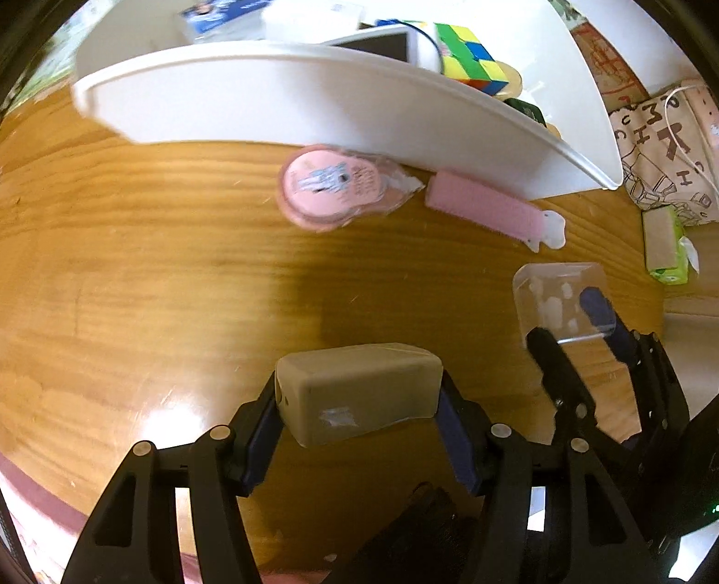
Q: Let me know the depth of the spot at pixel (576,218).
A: 7.0 inches or so.
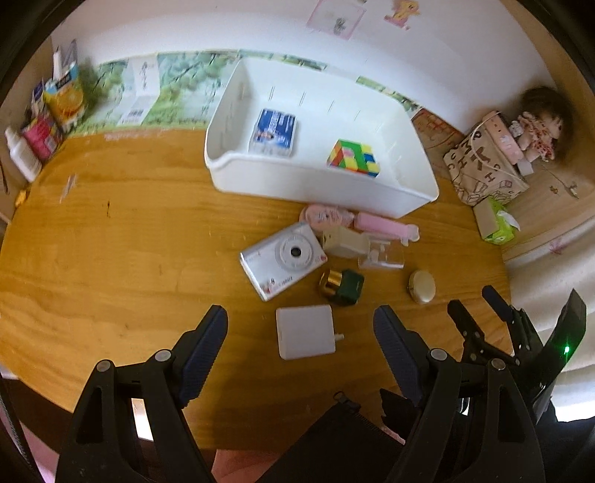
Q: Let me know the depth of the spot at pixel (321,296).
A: 10.4 inches or so.
